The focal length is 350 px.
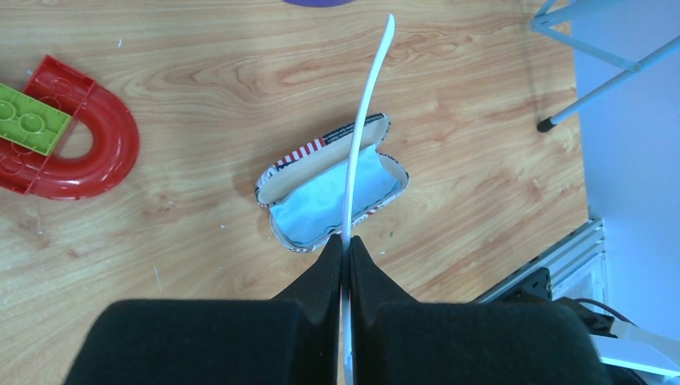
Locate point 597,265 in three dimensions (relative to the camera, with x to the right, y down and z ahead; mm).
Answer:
(524, 146, 715)

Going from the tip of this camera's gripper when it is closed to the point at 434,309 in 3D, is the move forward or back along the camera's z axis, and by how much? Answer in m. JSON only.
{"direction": "back", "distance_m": 0.116}

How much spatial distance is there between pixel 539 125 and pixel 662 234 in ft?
1.08

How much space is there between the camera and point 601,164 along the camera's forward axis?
67.3 cm

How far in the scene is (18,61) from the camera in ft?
0.82

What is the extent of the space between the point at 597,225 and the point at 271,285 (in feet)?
2.24

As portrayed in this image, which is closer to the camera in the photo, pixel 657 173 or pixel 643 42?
pixel 643 42

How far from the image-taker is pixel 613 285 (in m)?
0.73

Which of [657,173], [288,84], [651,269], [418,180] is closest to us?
[288,84]

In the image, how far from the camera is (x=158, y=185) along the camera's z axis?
301mm

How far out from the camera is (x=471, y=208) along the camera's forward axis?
505mm

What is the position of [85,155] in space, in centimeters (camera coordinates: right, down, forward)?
(-20.5, -3.2, 26.9)

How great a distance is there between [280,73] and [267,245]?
17.5cm

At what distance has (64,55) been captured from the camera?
0.26 meters

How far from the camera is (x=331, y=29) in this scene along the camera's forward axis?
0.37 meters

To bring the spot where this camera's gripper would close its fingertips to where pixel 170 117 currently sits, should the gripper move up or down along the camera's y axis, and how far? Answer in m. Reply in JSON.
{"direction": "up", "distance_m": 0.087}

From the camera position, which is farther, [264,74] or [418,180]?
[418,180]

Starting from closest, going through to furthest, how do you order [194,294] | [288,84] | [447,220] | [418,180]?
[194,294] < [288,84] < [418,180] < [447,220]

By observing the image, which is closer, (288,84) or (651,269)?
(288,84)

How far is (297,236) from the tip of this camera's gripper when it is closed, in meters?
0.19

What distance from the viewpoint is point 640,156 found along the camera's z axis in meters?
0.62

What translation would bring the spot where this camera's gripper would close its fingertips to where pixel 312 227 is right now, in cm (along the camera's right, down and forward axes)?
(-3.3, 1.3, 19.7)

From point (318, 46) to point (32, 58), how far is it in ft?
0.78

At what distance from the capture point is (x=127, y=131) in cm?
27.6

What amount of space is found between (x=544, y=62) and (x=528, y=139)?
0.435 feet

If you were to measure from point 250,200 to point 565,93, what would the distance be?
583 mm

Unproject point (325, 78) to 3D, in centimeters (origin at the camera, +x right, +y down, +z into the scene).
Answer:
(-2.3, -12.7, 37.2)
